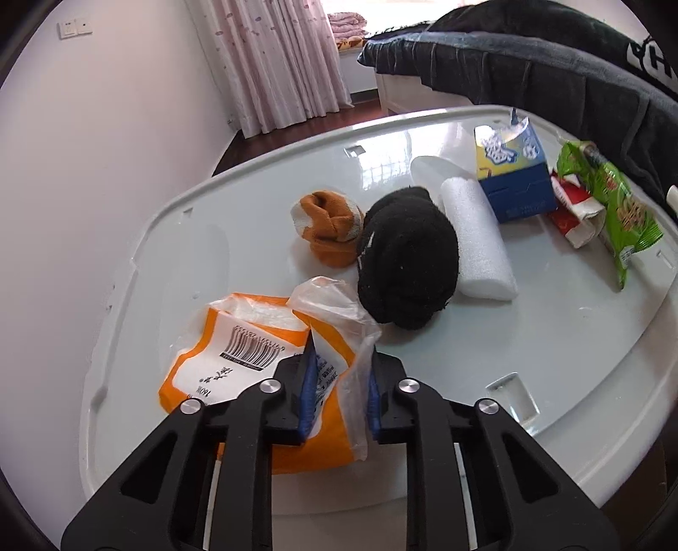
**Estimate how far from the lens the point at column 206, row 93 is. Answer in cm.**
111.9

**Give me the range from the camera to the point at column 457, row 111. Answer in cm.**
30.9

**Which lies at a shorter distance from the camera: the point at column 335, row 118 or the point at column 173, row 399?**
point at column 173, row 399

**Looking at this photo, what's the depth of the point at column 183, row 217 in cm?**
28.7

**how far between the point at column 206, row 93 and the point at column 335, row 118
Answer in cm.**
88.5

**distance the point at column 457, row 111 and the point at column 523, row 343
Answer in cm.**
35.9

